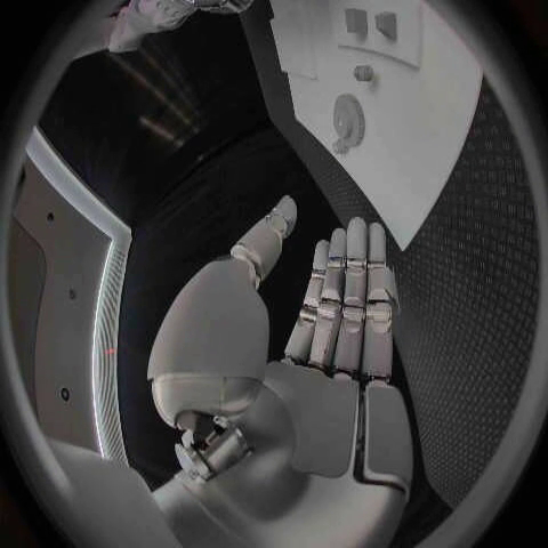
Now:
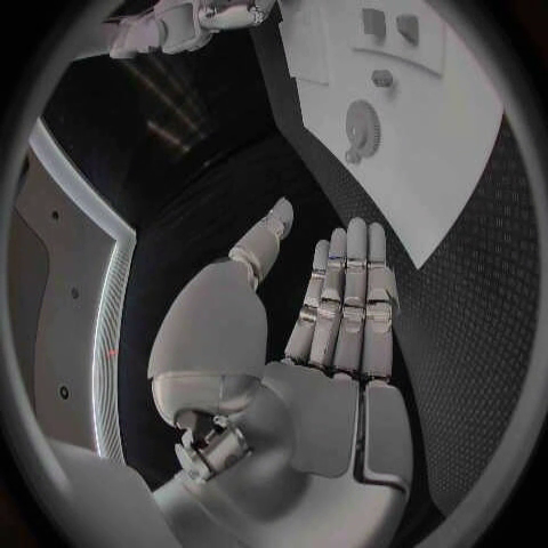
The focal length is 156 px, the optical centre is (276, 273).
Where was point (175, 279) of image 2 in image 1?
[172, 274]
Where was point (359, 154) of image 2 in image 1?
[346, 145]
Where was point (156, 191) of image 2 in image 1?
[151, 187]
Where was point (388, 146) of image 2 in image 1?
[372, 136]
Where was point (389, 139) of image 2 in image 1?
[373, 130]
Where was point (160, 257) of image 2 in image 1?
[156, 253]
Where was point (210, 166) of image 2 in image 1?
[204, 160]
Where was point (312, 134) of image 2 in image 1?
[303, 126]
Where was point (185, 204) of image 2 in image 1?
[180, 200]
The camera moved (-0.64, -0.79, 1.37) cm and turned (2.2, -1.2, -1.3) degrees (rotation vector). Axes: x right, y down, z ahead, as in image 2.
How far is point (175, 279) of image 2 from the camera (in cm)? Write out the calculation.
In image 1: (172, 274)
Lens distortion: too large to triangulate
Estimated depth ≈ 113.9 cm
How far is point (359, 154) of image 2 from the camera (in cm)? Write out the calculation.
In image 1: (346, 145)
Lens distortion: too large to triangulate
Estimated depth ≈ 17.7 cm
